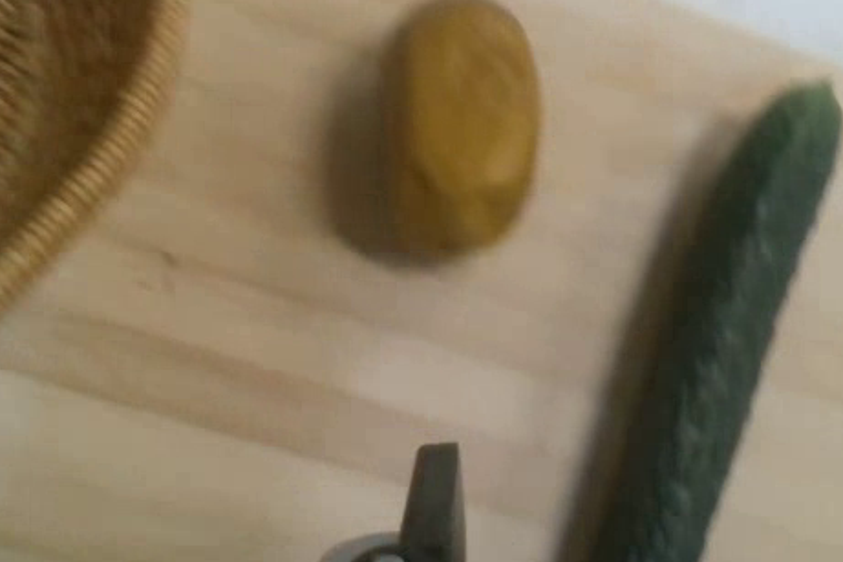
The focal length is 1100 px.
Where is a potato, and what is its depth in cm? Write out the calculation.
Pixel: (456, 121)
Opposite edges: (382, 130), (543, 120)
Apparent size = sqrt((543 - 382)^2 + (130 - 120)^2) = 161 px
Physical size ≈ 5.1 cm
Distance = focal length * physical size / apparent size = 1100 * 5.1 / 161 = 34.8 cm
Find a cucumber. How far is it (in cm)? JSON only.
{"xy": [708, 376], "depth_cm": 35.0}
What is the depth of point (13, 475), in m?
0.322
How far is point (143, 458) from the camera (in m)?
0.333
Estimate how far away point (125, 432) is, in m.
0.333
